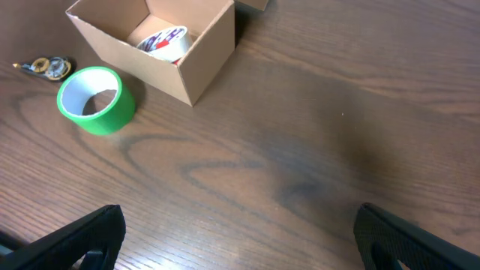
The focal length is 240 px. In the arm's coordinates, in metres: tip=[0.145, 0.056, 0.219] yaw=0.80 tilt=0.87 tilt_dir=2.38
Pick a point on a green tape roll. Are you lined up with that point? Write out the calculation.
Green tape roll: at (94, 79)
Going straight down, the gripper lands at: (240, 240)
Gap right in the image ≈ -0.220 m
Gap up in the image ≈ 0.220 m
Image right, in the arm's axes = (cos(yaw), sin(yaw)) = (cos(0.80), sin(0.80)) = (0.697, 0.717)
Image up, in the arm's axes = (-sin(yaw), cos(yaw)) = (-0.717, 0.697)
Move = gap right × image right + gap up × image up = -0.220 × (0.697, 0.717) + 0.220 × (-0.717, 0.697) = (-0.311, -0.004) m
Goal = tip + move = (0.145, 0.056) + (-0.311, -0.004) = (-0.166, 0.052) m
Length of the move = √((-0.311)² + (-0.004)²) = 0.311 m
Lined up (within 0.02 m)? 0.311 ≥ 0.02, so no
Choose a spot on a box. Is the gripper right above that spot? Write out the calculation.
Box: at (114, 22)
Going straight down, the gripper lands at: (240, 240)
Gap right in the image ≈ -0.206 m
Gap up in the image ≈ 0.325 m
Image right, in the arm's axes = (cos(yaw), sin(yaw)) = (cos(0.80), sin(0.80)) = (0.697, 0.717)
Image up, in the arm's axes = (-sin(yaw), cos(yaw)) = (-0.717, 0.697)
Move = gap right × image right + gap up × image up = -0.206 × (0.697, 0.717) + 0.325 × (-0.717, 0.697) = (-0.377, 0.079) m
Goal = tip + move = (0.145, 0.056) + (-0.377, 0.079) = (-0.232, 0.135) m
Length of the move = √((-0.377)² + 0.079²) = 0.385 m
Lined up (within 0.02 m)? 0.385 ≥ 0.02, so no
